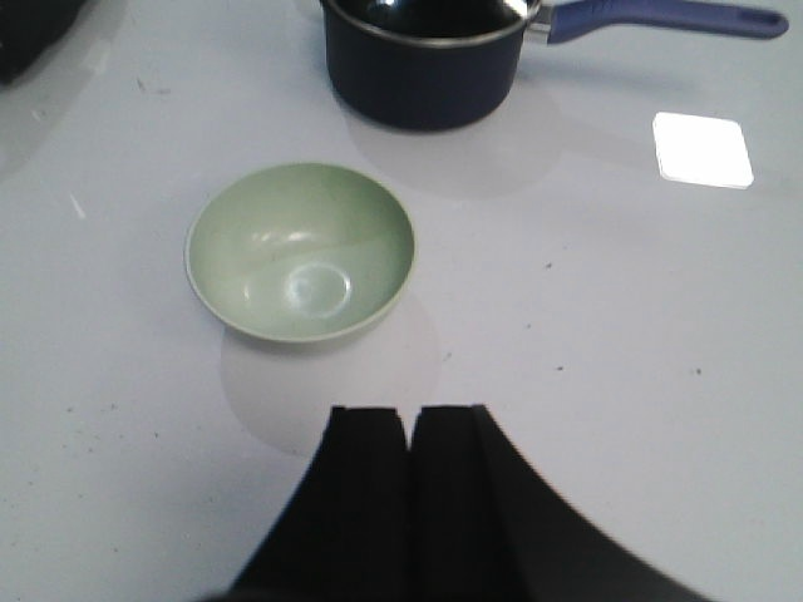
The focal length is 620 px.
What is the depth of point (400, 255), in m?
0.387
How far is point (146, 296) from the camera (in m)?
0.401
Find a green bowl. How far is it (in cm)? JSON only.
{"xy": [299, 253], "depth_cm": 43.0}
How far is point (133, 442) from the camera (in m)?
0.350
